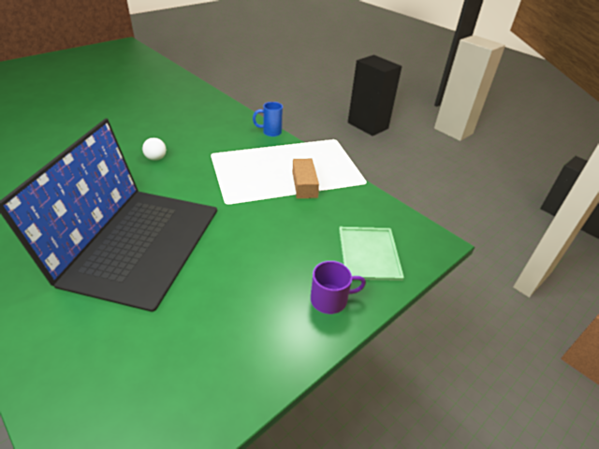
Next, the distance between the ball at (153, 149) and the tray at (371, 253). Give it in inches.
28.4 inches

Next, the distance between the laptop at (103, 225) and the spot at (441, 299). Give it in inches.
61.7 inches

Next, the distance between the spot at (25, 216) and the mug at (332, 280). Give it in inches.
25.6 inches

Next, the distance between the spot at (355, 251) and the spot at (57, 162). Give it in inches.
27.9 inches

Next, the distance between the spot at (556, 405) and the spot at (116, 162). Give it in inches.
71.4 inches

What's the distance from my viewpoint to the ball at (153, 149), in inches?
50.5 inches

